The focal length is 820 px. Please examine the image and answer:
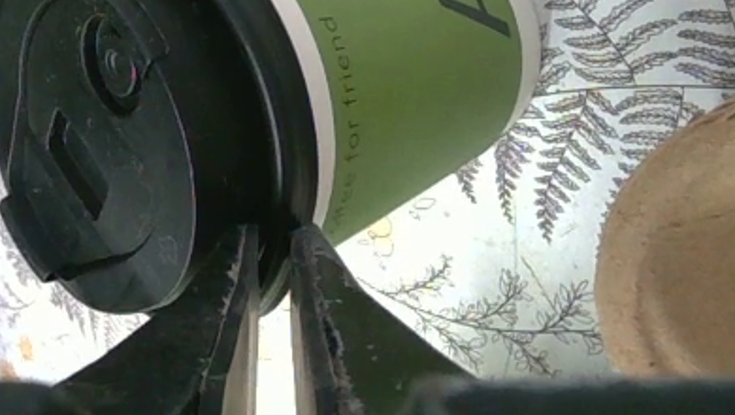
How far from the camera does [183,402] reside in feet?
0.234

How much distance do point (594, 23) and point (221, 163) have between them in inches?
4.67

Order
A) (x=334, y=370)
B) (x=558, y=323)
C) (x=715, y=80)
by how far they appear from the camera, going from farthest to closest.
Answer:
(x=558, y=323)
(x=715, y=80)
(x=334, y=370)

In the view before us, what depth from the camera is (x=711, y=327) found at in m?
0.154

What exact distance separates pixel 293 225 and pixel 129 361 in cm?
6.4

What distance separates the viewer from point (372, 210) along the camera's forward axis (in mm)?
172

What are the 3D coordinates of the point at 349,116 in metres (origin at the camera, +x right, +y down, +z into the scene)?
(-0.004, -0.017, 0.151)

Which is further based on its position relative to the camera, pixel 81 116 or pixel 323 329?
pixel 81 116

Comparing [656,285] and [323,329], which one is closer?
[323,329]

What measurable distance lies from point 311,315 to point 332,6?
7.1 cm

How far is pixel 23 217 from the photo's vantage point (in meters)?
0.165

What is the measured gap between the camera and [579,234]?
233mm

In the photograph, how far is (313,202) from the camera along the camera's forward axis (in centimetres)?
14.8

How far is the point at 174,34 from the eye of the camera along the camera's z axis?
0.132 m

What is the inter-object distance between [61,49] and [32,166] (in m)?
0.029

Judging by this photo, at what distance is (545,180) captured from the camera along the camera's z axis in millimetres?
234

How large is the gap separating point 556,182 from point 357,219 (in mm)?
83

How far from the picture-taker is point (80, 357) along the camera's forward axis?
46.7cm

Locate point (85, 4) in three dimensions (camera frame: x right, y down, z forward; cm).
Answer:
(-5.0, -3.6, 13.7)

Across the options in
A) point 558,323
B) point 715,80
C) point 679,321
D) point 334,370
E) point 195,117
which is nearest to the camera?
point 334,370

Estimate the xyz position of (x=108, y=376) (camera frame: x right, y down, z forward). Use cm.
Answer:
(-2.5, 1.6, 7.8)

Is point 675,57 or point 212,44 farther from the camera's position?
point 675,57

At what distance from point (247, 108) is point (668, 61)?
115mm
